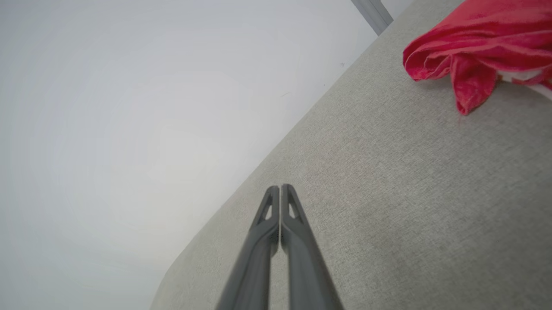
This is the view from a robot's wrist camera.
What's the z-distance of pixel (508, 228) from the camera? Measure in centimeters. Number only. 11.5
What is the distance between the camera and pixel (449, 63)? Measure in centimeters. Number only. 15.5
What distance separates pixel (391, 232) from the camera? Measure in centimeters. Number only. 16.5
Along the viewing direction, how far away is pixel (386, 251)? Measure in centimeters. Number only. 16.2
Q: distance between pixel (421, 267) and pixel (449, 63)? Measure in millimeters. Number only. 149
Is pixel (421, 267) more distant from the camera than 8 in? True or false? false
